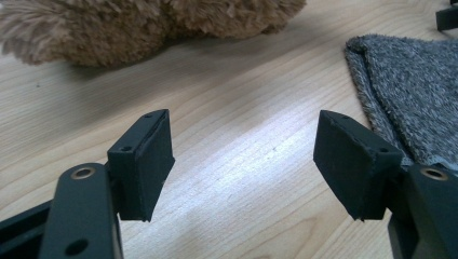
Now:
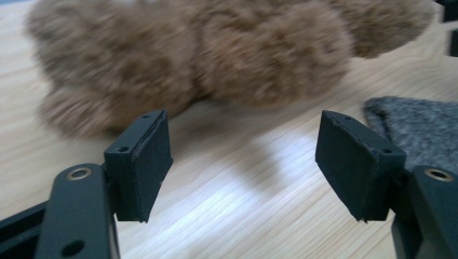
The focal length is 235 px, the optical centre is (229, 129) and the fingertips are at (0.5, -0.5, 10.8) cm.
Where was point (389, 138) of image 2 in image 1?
[368, 73]
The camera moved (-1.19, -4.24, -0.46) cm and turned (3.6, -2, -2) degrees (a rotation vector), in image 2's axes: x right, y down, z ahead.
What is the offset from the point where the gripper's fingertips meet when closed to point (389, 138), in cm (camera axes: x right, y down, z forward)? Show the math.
Match in image 1: (368, 73)
Lens distortion: small
Without the rotation = (368, 73) rotated by (-3.6, 2, 2) degrees = (379, 92)
Disparity in y = 92 - 138 = -46 px
Pixels from centre = 92 - 129 = -37 px
Depth = (focal length · move down - pixels from centre · move ahead) / disparity = (235 · (-4.24) - (-37) · (-0.46)) / (-46) = (-996.4 - 17.02) / (-46) = -1013.42 / (-46) = 22.0 cm
Right of the camera ≈ 15.2 cm
Down from the camera ≈ 0.8 cm
From the fingertips = (right, down, depth) - fingertips = (15.2, 0.8, 22.0) - (0.5, -0.5, 10.8) = (14.7, 1.3, 11.2) cm
Is that point where the fingertips would close? no
